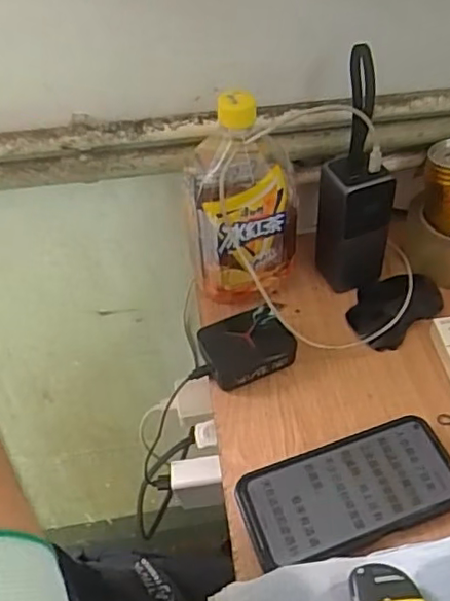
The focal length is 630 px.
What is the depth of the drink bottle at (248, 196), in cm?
55.7
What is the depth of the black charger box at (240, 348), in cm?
55.3
